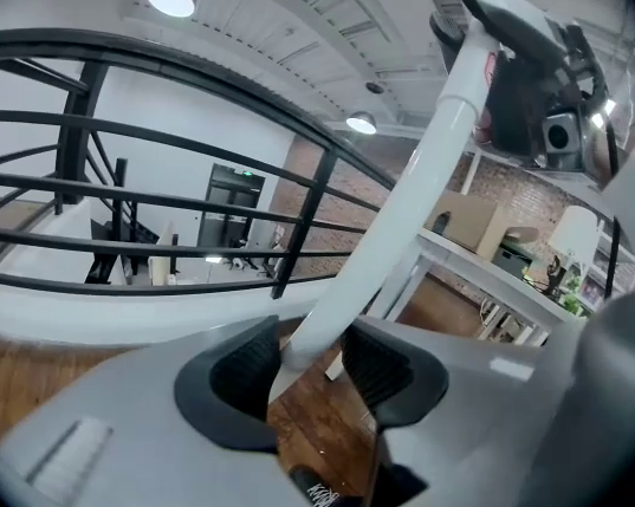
Q: depth from camera for point <244, 313>
Measure in m. Number only.
A: 0.82
Q: how far away is point <454, 177> from the camera in this shot
Measure in m. Number only.
A: 2.67
Q: Any idea how far point <245, 192> is from point <263, 207>? Measure in m. Number only.
A: 0.96
Q: How much further from the camera does point <144, 174> appear to be than point <286, 281>? Measure in m. Number only.
A: 2.15
